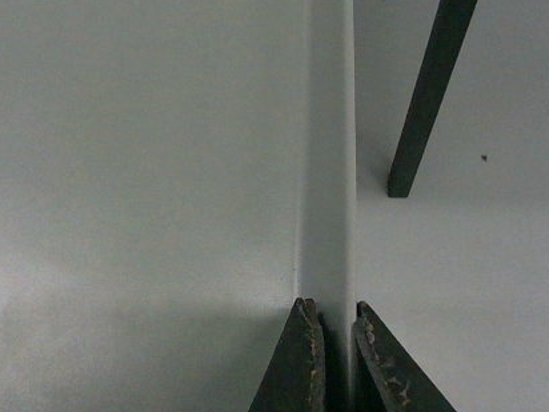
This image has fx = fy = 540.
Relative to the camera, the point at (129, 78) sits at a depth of 129 millimeters.
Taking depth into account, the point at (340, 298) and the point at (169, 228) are 41 millimeters apart.
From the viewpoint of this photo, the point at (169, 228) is 113 millimeters away.
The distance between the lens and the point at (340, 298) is 92 millimeters.
